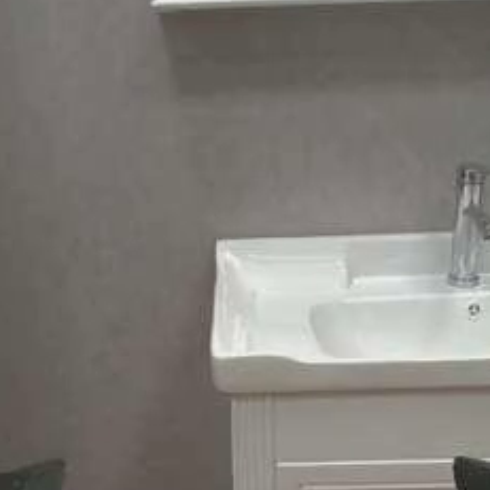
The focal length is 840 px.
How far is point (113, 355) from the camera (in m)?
1.439
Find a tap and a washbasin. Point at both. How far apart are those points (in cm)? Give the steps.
Tap: at (476, 228), depth ≈ 128.9 cm
Washbasin: at (329, 312), depth ≈ 125.8 cm
Gap in the image plane ≈ 26.5 cm
Depth gap = 128.9 − 125.8 = 3.1 cm
Straight-line distance = √(gap in the image plane² + depth gap²) = √(26.5² + 3.1²) = 26.7 cm
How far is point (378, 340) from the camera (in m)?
1.281
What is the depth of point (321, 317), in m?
1.247
